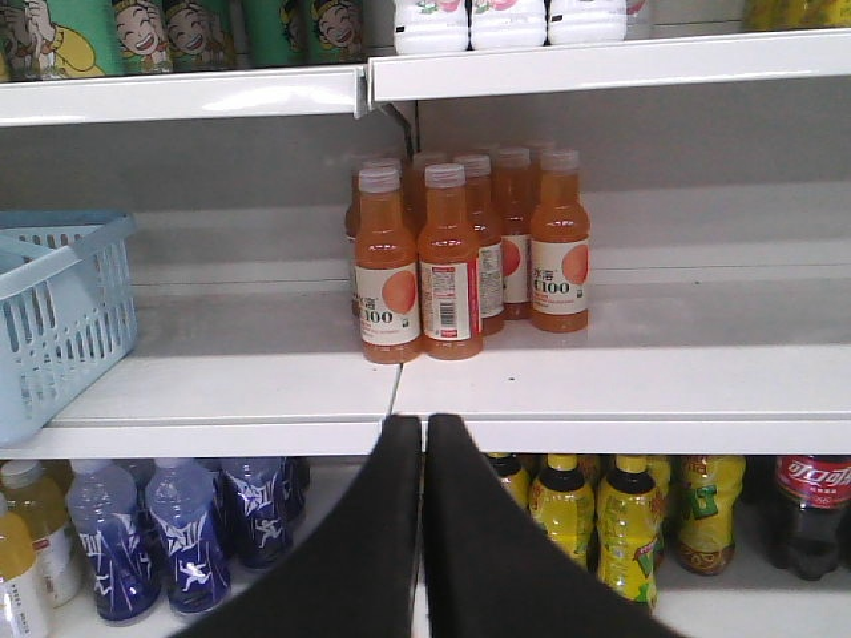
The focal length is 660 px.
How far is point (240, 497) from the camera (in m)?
0.783
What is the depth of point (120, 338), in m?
0.720
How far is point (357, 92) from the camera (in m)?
0.480
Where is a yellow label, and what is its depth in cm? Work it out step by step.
Pixel: (628, 517)
Edge pixels: (600, 542), (653, 544)
Size in pixels = sqrt((653 - 600)^2 + (544 - 542)^2) = 53 px
Physical size: about 5.3 cm
Depth = focal length * physical size / size in pixels = 660 * 5.3 / 53 = 66.0 cm
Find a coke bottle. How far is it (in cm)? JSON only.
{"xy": [811, 484], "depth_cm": 71.2}
